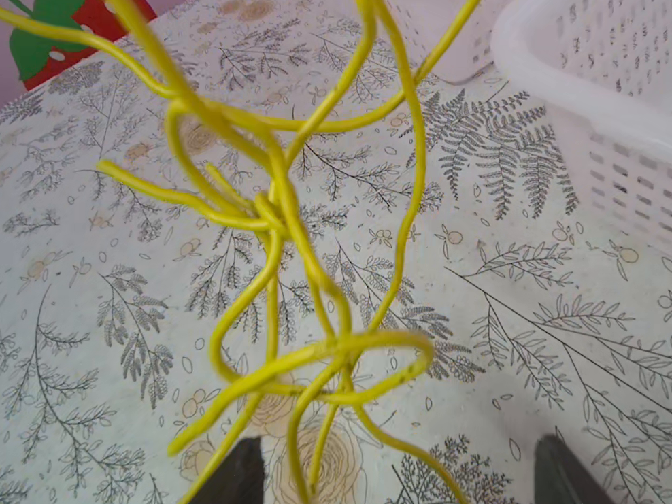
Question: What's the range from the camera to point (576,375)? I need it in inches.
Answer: about 7.6 in

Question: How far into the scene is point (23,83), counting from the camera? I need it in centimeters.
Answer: about 57.0 cm

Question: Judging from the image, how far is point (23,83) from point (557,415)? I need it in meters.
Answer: about 0.642 m

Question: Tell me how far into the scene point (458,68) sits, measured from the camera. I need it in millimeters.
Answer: about 295 mm

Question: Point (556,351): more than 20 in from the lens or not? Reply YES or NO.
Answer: NO

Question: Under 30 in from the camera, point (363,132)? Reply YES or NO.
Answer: YES

